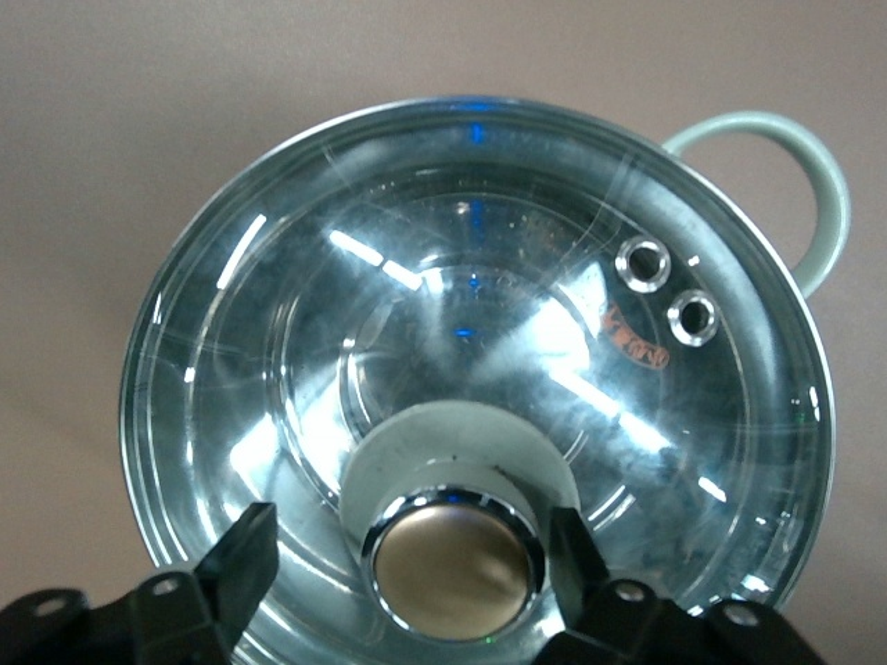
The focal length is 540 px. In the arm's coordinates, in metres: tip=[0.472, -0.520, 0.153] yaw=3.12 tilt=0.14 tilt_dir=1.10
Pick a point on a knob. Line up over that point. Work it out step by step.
Knob: pixel (458, 561)
Spot straight below the gripper: (414, 541)
Error right in the image ~ 0.015 m
Error up in the image ~ 0.018 m, after correcting for the viewing angle (in raw pixels, the point is below the landing spot)
Image right, in the arm's axes = (cos(yaw), sin(yaw)) = (cos(3.12), sin(3.12)) = (-1.000, 0.022)
Image up, in the arm's axes = (-sin(yaw), cos(yaw)) = (-0.022, -1.000)
Move = error right * image right + error up * image up = 0.015 * (-1.000, 0.022) + 0.018 * (-0.022, -1.000) = (-0.015, -0.018) m
New position = tip + move = (0.472, -0.520) + (-0.015, -0.018) = (0.457, -0.538) m
Distance to move = sqrt((-0.015)**2 + (-0.018)**2) = 0.023 m
Lined up before the move (within 0.02 m)? 0.023 >= 0.02, so no
